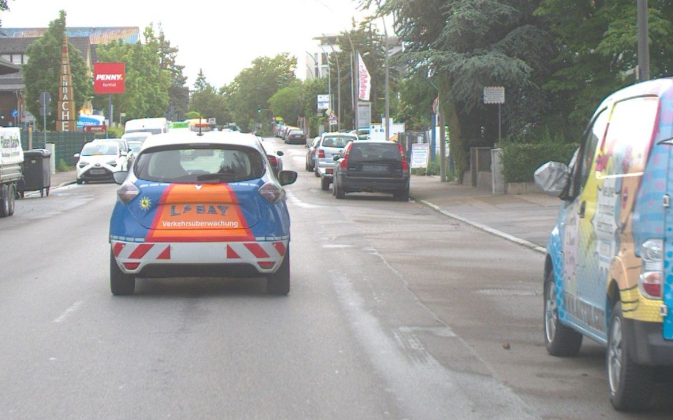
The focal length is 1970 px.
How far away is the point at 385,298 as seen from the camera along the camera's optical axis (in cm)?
1778

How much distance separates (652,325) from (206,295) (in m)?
8.12

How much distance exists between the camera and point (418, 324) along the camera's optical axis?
1549 cm

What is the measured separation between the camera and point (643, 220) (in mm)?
10635

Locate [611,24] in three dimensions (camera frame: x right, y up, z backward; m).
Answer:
(6.60, 4.44, -47.54)

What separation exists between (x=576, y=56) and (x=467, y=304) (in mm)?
34792

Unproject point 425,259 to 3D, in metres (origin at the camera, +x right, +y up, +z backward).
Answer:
(1.05, -0.57, -23.17)

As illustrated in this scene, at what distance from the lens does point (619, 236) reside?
11.5 meters

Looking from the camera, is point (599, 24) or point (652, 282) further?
point (599, 24)

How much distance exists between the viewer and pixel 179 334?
14.9 metres

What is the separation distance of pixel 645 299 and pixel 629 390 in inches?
27.6

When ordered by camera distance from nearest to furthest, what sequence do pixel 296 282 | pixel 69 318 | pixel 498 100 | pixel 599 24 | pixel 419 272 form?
1. pixel 69 318
2. pixel 296 282
3. pixel 419 272
4. pixel 599 24
5. pixel 498 100

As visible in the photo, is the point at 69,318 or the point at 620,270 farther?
the point at 69,318

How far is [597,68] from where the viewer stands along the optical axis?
4764 cm

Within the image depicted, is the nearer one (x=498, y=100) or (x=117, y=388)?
(x=117, y=388)

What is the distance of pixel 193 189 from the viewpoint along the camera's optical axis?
57.8 ft

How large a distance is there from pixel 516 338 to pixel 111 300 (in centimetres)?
459

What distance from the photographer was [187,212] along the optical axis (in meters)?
17.6

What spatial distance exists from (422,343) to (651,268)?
3744 mm

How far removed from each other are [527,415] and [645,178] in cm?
142

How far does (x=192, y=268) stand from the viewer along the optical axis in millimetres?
17586

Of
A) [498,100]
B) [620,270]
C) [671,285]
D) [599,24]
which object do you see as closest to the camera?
[671,285]

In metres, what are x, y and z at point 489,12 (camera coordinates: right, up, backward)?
(3.68, 4.73, -47.51)
